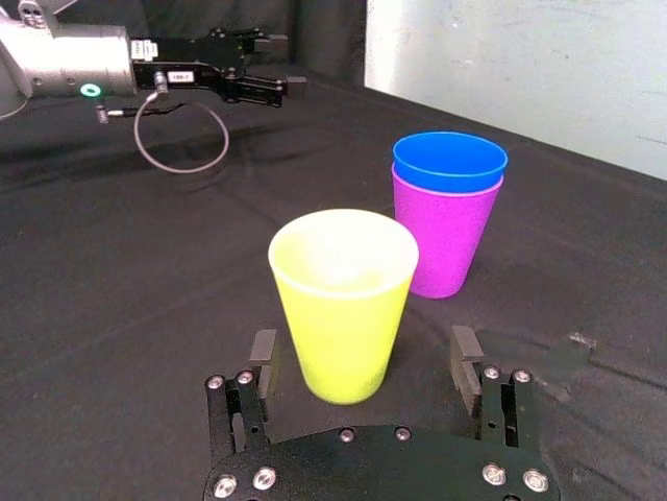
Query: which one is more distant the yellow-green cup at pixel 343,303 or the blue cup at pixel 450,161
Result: the blue cup
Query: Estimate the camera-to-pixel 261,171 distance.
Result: 16.9 in
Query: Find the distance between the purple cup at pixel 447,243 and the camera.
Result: 9.2 in
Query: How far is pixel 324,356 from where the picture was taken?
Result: 7.0 in
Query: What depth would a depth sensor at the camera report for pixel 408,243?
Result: 7.1 in
